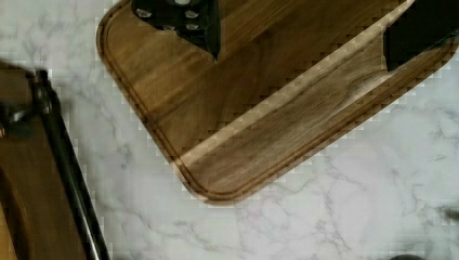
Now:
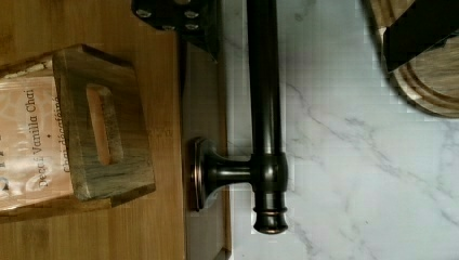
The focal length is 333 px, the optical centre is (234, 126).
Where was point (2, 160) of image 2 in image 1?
out of view
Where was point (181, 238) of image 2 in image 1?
out of view
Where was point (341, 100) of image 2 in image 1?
[167, 213]
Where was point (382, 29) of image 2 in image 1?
[171, 163]
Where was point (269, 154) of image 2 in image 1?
out of view
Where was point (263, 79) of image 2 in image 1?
[87, 237]
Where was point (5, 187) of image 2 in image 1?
out of view
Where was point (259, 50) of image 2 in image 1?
[78, 220]
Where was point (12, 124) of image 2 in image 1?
out of view
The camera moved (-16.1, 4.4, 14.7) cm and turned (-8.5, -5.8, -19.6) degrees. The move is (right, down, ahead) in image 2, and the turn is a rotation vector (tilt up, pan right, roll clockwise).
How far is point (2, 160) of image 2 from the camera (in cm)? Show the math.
Match in image 1: out of view, so can't triangulate
Depth by eye ≈ 16.4 cm
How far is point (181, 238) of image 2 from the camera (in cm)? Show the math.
Match in image 1: out of view, so can't triangulate
Depth by eye ≈ 19.9 cm
